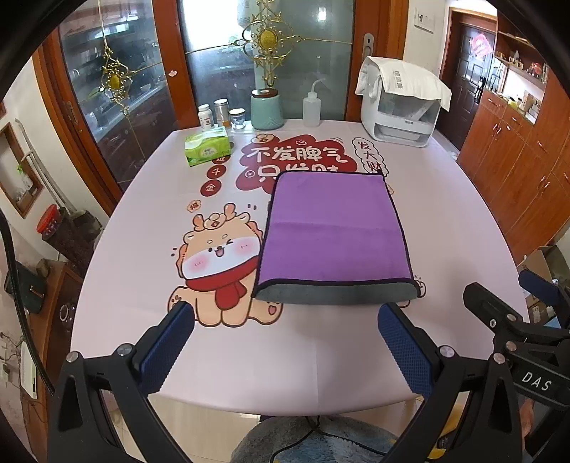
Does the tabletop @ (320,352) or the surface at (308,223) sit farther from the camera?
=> the surface at (308,223)
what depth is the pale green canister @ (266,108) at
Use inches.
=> 24.6 inches
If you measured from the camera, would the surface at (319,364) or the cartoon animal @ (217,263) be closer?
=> the surface at (319,364)
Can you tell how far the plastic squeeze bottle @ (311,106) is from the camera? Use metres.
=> 0.644 metres
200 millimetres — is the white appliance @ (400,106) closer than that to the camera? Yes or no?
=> no
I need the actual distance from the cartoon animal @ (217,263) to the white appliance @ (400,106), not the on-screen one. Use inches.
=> 28.3 inches
